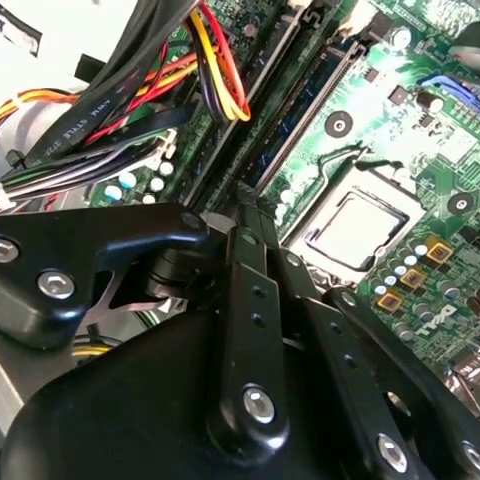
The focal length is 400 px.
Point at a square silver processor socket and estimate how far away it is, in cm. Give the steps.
Location: (362, 215)
Opposite edges: (317, 267), (392, 182)
Apparent size = √((392 - 317)² + (267 - 182)²) = 113 px
Physical size ≈ 5.4 cm
Depth = focal length · physical size / apparent size = 400 · 5.4 / 113 = 19.1 cm
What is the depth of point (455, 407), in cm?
9.0
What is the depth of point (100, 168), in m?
0.127
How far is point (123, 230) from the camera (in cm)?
9.5
